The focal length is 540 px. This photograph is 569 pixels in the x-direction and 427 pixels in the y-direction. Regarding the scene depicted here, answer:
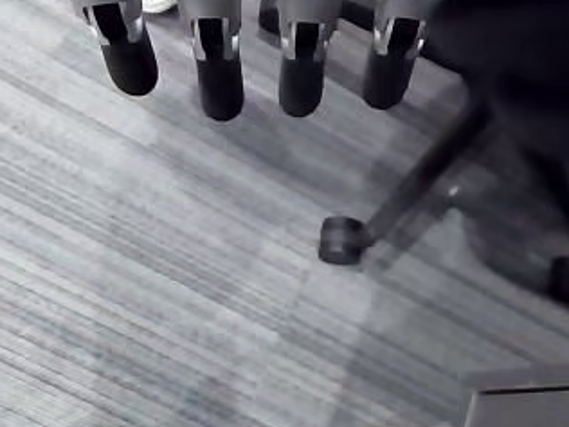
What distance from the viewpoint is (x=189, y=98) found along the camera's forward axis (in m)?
0.674

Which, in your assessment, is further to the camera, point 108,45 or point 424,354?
point 424,354

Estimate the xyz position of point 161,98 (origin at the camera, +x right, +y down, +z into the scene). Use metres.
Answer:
(-0.150, -0.142, 0.665)

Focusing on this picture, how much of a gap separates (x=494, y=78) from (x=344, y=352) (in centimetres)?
61.8

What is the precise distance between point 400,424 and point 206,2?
24.32 inches

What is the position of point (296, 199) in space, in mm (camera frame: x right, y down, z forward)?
(15, -19, 679)

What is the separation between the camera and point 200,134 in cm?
66.7

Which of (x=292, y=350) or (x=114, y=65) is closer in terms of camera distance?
(x=114, y=65)

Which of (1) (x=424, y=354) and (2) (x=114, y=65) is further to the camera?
(1) (x=424, y=354)

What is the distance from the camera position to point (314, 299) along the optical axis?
0.657 m

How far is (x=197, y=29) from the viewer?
6.20 inches

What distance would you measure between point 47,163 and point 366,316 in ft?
1.341

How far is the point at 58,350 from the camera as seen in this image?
1.923 feet

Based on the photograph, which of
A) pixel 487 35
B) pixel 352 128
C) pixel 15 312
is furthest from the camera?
pixel 352 128

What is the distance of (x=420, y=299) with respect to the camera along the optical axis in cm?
68.9

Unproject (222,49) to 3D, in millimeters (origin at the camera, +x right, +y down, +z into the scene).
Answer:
(-19, -51, 168)

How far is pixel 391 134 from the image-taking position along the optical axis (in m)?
0.730

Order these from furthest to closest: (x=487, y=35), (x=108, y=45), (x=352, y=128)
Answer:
1. (x=352, y=128)
2. (x=108, y=45)
3. (x=487, y=35)

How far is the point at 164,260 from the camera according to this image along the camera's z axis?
24.72 inches

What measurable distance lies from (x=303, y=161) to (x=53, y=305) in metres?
0.325

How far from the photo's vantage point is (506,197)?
752 mm

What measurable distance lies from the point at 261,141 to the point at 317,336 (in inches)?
9.77

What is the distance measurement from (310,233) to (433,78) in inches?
11.97
